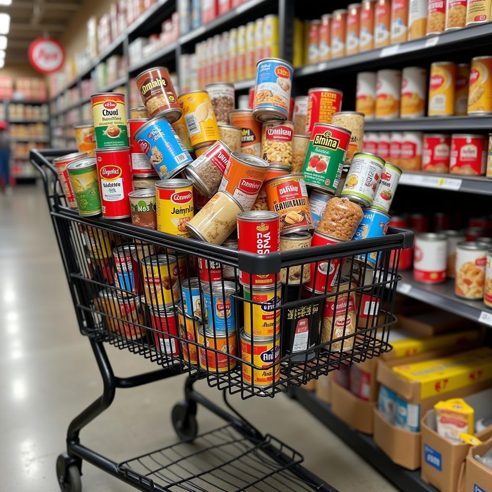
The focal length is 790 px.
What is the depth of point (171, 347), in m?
1.423
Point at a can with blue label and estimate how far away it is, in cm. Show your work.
Location: (163, 147)
Endpoints: (146, 122), (178, 172)
Size in pixels = sqrt((178 - 146)^2 + (172 - 122)^2) = 59 px
True size: about 10.8 cm
Distance = focal length * true size / size in pixels = 790 * 10.8 / 59 = 144.6 cm
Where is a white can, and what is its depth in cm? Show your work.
Location: (470, 269)
Endpoints: (469, 299), (472, 241)
Size in pixels = sqrt((472 - 469)^2 + (299 - 241)^2) = 58 px
True size: about 13.1 cm
Distance = focal length * true size / size in pixels = 790 * 13.1 / 58 = 178.4 cm
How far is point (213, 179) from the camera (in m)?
1.433
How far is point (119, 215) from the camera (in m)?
1.458
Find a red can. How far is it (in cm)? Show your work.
Location: (258, 242)
Endpoints: (258, 210), (259, 286)
Size in pixels = sqrt((259 - 258)^2 + (286 - 210)^2) = 76 px
True size: about 12.1 cm
Distance = focal length * true size / size in pixels = 790 * 12.1 / 76 = 125.8 cm
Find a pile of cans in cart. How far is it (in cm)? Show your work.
Location: (236, 213)
Endpoints: (93, 115), (376, 309)
Size in pixels = sqrt((376 - 93)^2 + (309 - 115)^2) = 343 px
True size: about 62.2 cm
Distance = focal length * true size / size in pixels = 790 * 62.2 / 343 = 143.3 cm
